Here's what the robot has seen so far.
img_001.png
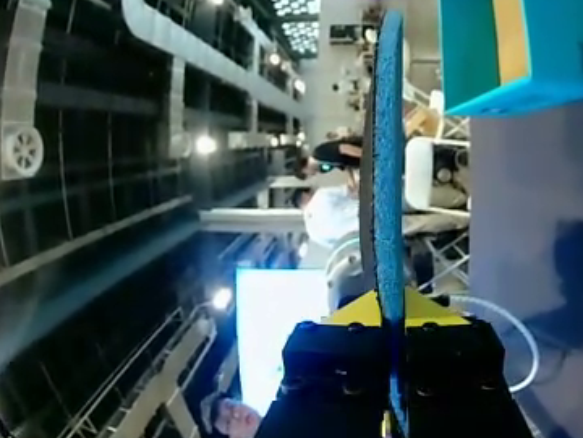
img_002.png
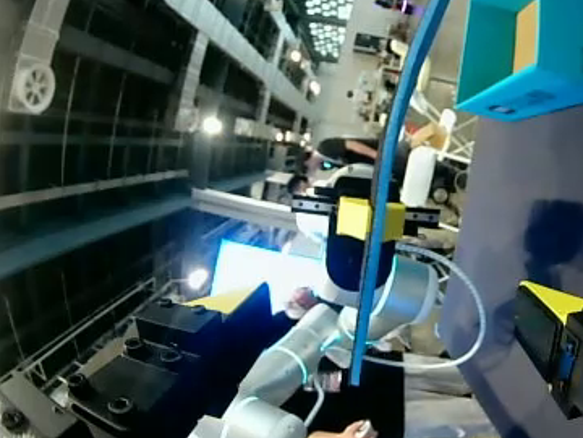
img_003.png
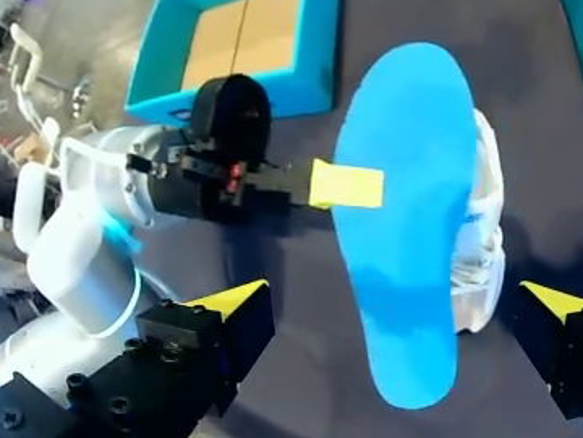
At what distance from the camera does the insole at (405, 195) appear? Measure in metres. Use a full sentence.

From where the picture was taken, the insole at (405, 195) is about 0.17 m away.

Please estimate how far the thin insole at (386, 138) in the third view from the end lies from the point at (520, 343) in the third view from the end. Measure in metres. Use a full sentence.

Going straight from the thin insole at (386, 138) in the third view from the end to the point at (520, 343) in the third view from the end covers 0.72 m.

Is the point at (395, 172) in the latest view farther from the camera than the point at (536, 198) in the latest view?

no

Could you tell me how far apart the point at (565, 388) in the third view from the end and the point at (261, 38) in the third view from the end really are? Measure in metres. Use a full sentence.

A string stretched from the point at (565, 388) in the third view from the end to the point at (261, 38) in the third view from the end would measure 8.38 m.

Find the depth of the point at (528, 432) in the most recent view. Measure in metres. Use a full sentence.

The distance between the lens and the point at (528, 432) in the most recent view is 0.35 m.

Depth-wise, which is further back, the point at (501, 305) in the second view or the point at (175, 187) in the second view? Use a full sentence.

Of the point at (501, 305) in the second view and the point at (175, 187) in the second view, the one with the larger depth is the point at (175, 187) in the second view.

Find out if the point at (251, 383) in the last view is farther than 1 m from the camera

no

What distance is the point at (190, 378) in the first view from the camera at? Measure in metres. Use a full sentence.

From where the picture was taken, the point at (190, 378) in the first view is about 6.55 m away.

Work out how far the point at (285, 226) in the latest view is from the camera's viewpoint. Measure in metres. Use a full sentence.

The depth of the point at (285, 226) in the latest view is 0.55 m.

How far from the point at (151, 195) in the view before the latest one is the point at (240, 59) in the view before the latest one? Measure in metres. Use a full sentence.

The distance from the point at (240, 59) in the view before the latest one to the point at (151, 195) in the view before the latest one is 3.59 m.

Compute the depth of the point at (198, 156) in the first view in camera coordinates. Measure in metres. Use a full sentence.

The distance between the camera and the point at (198, 156) in the first view comes out to 7.35 m.

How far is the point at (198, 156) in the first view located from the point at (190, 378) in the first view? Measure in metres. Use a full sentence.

The 3D distance between the point at (198, 156) in the first view and the point at (190, 378) in the first view comes to 4.74 m.

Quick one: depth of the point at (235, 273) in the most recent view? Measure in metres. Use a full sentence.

Relative to the camera, the point at (235, 273) in the most recent view sits at a depth of 0.59 m.

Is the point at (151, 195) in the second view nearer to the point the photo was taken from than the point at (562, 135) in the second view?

no

